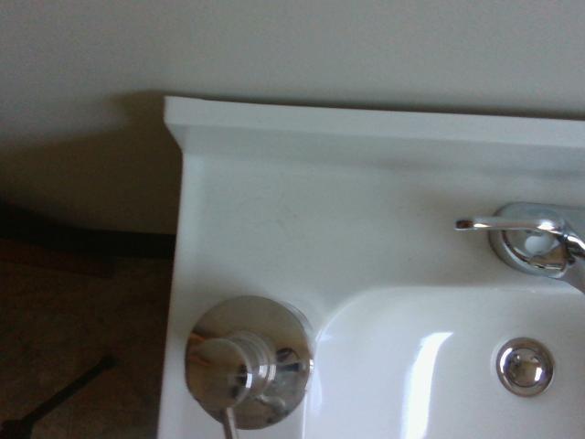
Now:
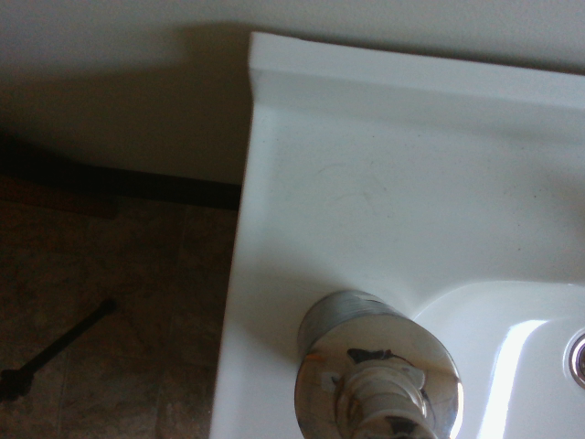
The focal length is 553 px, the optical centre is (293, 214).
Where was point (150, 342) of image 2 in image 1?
[148, 395]
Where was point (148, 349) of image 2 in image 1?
[147, 402]
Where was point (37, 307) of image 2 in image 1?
[41, 367]
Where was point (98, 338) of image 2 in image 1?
[99, 394]
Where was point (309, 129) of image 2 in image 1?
[231, 172]
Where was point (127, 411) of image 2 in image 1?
out of view
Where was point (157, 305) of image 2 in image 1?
[154, 358]
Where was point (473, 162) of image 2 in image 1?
[365, 190]
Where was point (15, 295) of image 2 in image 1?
[20, 356]
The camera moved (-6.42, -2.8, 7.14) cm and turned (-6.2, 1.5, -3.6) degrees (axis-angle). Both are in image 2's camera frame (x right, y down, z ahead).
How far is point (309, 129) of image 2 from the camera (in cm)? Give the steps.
Match in image 1: (231, 172)
Lens distortion: small
With the camera's turn undone = (231, 172) rotated by (6.2, -1.5, 3.6) degrees = (220, 107)
Shift in x = 220 - 309 = -89 px
Pixels from centre = 220 - 293 = -73 px
Depth = (focal length × move right - pixels from centre × move ahead) / shift = (553 × (-6.42) - (-73) × 7.14) / (-89) = (-3550.26 - (-521.22)) / (-89) = -3029.04 / (-89) = 34.0 cm
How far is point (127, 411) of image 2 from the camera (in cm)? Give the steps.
Match in image 1: out of view, so can't triangulate
Depth by eye ≈ 111.4 cm
